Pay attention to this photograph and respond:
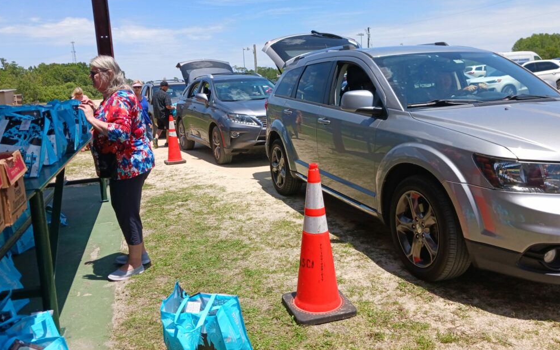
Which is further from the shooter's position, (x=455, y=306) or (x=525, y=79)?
(x=525, y=79)

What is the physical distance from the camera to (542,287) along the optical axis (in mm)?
3594

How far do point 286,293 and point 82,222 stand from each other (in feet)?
11.6

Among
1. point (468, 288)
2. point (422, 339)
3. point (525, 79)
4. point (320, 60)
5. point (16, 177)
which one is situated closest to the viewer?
point (16, 177)

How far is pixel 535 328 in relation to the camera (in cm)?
303

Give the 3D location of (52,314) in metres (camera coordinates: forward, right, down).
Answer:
(2.87, -1.37, 0.84)

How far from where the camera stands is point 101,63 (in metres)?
3.80

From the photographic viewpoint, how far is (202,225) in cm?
553

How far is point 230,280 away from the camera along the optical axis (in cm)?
398

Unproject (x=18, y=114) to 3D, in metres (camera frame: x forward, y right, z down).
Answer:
(3.62, -1.99, -0.46)

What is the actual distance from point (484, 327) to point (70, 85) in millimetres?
79199

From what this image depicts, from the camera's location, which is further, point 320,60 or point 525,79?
point 320,60

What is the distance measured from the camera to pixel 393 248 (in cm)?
454

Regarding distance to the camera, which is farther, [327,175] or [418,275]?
[327,175]

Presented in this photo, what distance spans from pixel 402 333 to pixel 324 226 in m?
0.86

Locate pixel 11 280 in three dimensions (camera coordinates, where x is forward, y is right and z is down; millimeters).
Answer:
(3698, -2083, 818)

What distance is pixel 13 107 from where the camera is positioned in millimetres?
3919

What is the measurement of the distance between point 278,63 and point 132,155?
20.1 ft

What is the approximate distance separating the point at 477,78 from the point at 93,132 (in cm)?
337

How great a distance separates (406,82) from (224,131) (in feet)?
17.5

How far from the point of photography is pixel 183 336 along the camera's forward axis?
271 cm

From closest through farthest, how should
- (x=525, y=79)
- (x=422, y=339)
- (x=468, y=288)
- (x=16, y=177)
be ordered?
(x=16, y=177), (x=422, y=339), (x=468, y=288), (x=525, y=79)

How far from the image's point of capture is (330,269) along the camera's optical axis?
3.34 m
